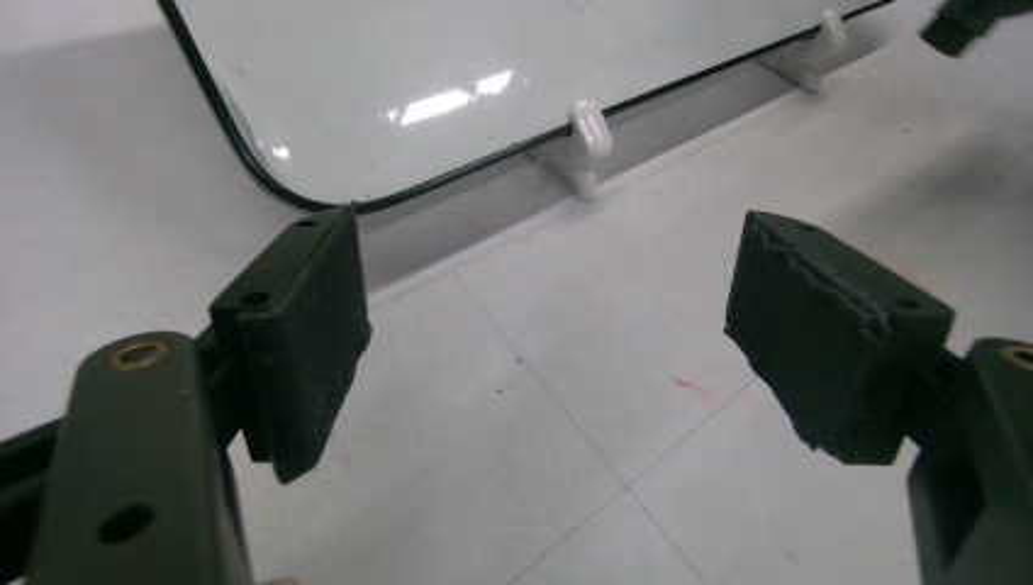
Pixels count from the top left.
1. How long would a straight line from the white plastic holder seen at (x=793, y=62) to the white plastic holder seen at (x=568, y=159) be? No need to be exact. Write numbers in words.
Seventeen centimetres
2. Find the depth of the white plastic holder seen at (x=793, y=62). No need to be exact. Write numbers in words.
Twenty-nine centimetres
